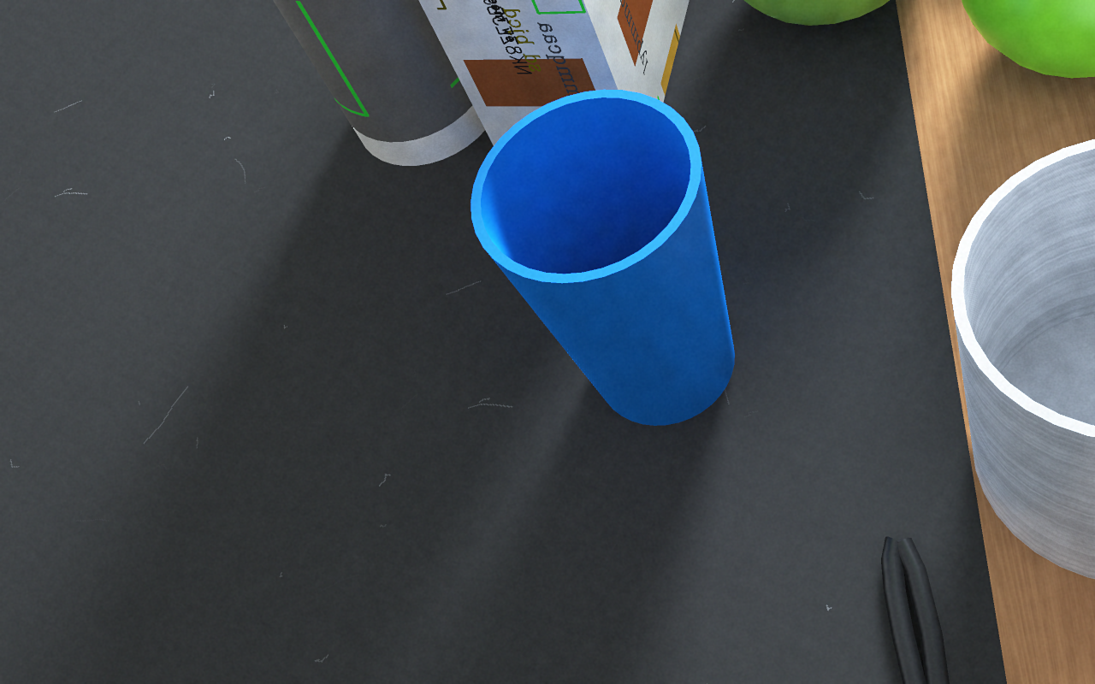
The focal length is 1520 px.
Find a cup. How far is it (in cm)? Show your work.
Position in the image: (596, 215)
Opposite edges: (508, 278), (715, 242)
Apparent size = √((715 - 508)² + (278 - 242)²) = 210 px
Physical size ≈ 6.2 cm
Depth = focal length × physical size / apparent size = 1520 × 6.2 / 210 = 44.9 cm
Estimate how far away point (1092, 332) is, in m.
0.463
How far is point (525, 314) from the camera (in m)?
0.535
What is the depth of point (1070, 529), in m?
0.408
